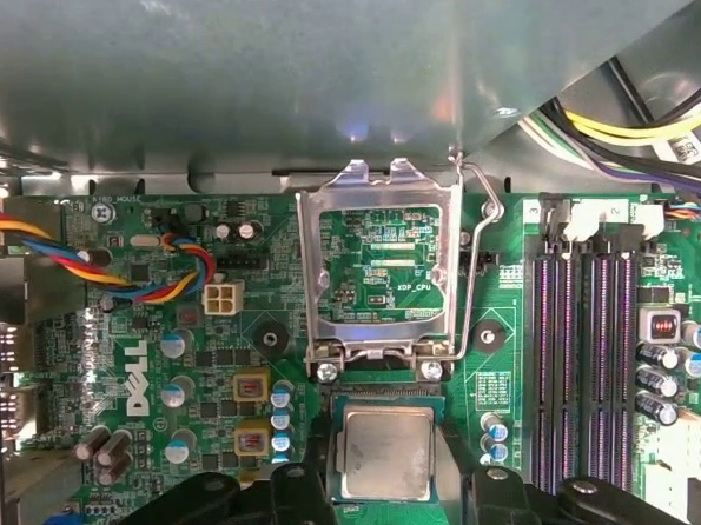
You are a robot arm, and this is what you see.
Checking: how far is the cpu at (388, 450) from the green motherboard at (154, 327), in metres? 0.089 metres.
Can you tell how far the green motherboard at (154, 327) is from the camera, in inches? 6.2 inches.
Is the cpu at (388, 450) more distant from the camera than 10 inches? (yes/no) No.
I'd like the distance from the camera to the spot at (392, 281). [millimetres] 159 millimetres.
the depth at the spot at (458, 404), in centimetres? 16.2 centimetres.
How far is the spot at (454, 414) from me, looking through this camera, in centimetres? 16.2 centimetres.
